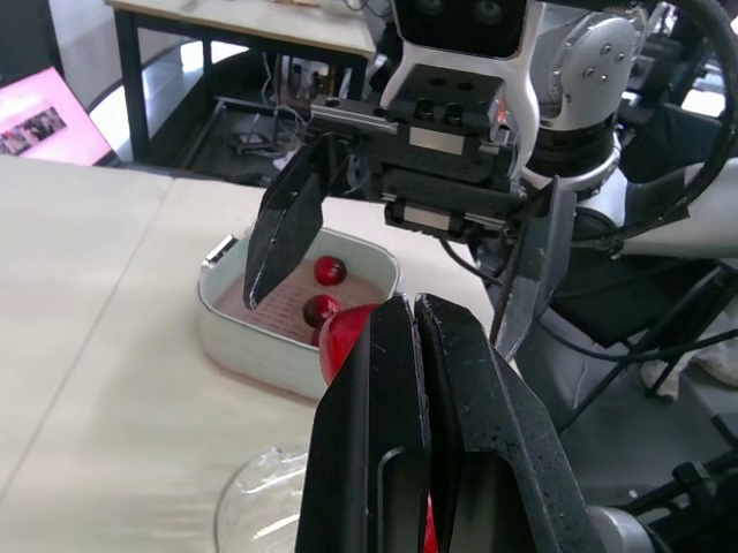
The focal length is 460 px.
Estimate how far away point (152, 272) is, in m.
0.45
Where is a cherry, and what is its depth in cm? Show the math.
Pixel: (331, 271)
Edges: (314, 270), (346, 270)
Size in pixels = 346 - 314 = 32 px
Real size ~ 3.1 cm
Depth = focal length * real size / size in pixels = 460 * 3.1 / 32 = 44.6 cm
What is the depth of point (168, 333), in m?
0.39
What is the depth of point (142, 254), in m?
0.47
